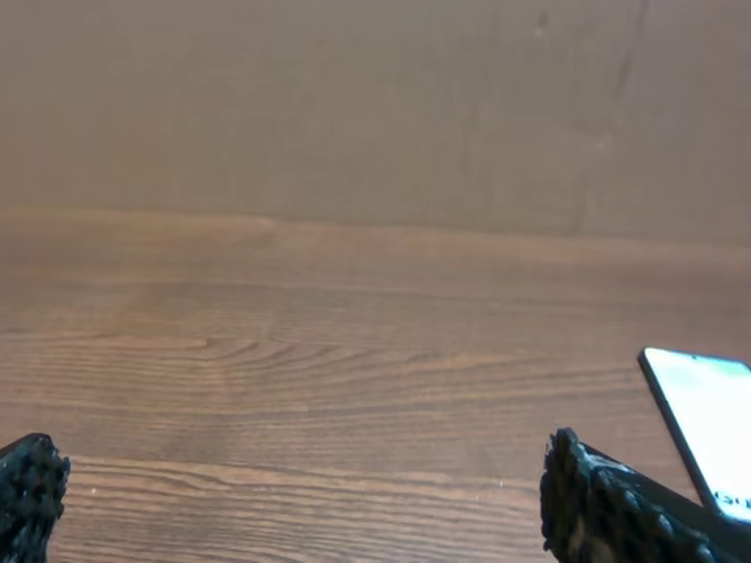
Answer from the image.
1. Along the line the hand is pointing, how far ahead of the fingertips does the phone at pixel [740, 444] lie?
about 16.9 cm
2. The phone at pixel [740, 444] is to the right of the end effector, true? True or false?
true
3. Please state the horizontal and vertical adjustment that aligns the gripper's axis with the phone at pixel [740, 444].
right: 27.1 cm, down: 15.8 cm
